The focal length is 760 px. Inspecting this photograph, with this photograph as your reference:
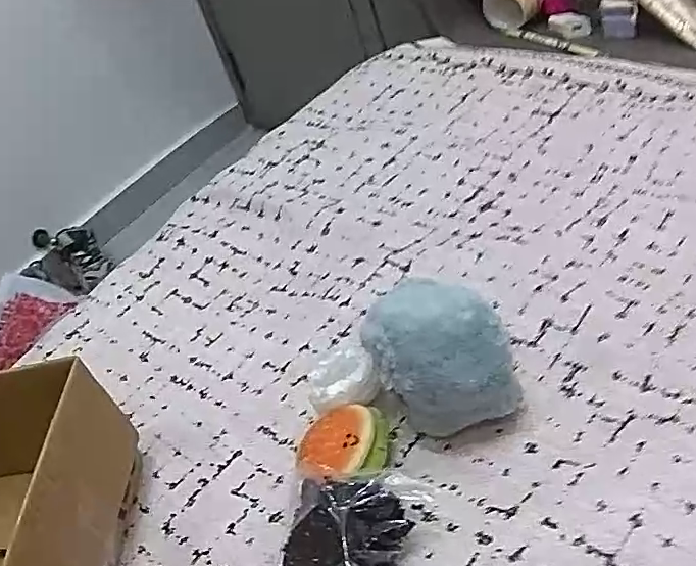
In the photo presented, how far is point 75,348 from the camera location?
22.49 inches

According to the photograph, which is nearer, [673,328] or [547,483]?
[547,483]

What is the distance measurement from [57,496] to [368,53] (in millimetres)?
1363

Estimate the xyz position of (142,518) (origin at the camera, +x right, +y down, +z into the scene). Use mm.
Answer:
(-123, 140, 431)

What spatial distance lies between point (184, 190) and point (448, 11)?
98.2 centimetres

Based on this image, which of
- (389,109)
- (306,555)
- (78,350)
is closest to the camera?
(306,555)

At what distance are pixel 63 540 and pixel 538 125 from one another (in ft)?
1.688

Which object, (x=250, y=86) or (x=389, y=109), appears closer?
(x=389, y=109)

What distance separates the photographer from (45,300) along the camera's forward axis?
1.311 meters

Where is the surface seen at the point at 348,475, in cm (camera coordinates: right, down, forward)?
(0.1, 9.7, 37.7)

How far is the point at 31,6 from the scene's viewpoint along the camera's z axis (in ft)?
4.629

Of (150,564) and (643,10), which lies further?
(643,10)

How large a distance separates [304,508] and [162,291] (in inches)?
11.35

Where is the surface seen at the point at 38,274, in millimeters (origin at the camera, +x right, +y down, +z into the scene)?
(-612, -31, 1435)

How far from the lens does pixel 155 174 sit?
5.734 feet

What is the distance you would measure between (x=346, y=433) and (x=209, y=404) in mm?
128

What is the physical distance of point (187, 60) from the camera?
1.756 m

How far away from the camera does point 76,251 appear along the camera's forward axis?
1.444 metres

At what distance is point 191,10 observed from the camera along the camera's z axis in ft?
5.674

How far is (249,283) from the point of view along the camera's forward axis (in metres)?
0.585

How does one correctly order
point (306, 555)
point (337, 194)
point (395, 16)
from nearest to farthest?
point (306, 555) → point (337, 194) → point (395, 16)

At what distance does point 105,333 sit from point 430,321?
306 mm

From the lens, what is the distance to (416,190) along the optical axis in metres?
0.616
